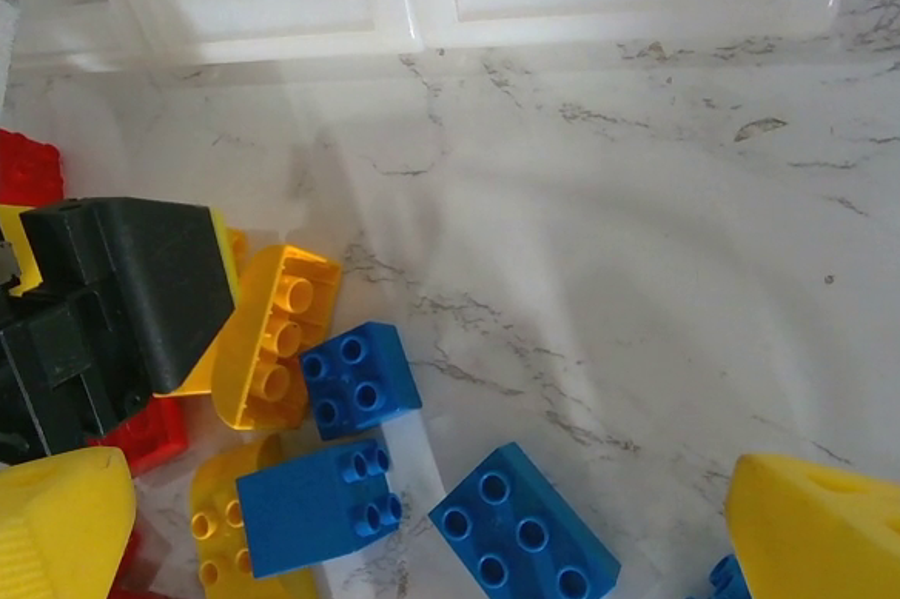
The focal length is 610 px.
Which of the studs-up blue brick @ (530, 553) or the studs-up red brick @ (17, 168) could the wrist camera touch with a longer straight move?
Answer: the studs-up red brick
Which side edge of the image is the studs-up blue brick @ (530, 553) not nearer to than the studs-up red brick @ (17, 168), right or left?
Answer: left
If the photo were cut vertically halfway between the studs-up red brick @ (17, 168) and the studs-up blue brick @ (530, 553), would the studs-up red brick @ (17, 168) be on the left or right piece?
Answer: left
A rangefinder aimed at the studs-up blue brick @ (530, 553) accidentally measured the studs-up red brick @ (17, 168) instead. Is the resulting reading for the studs-up blue brick @ (530, 553) too high or too low?
Answer: too high
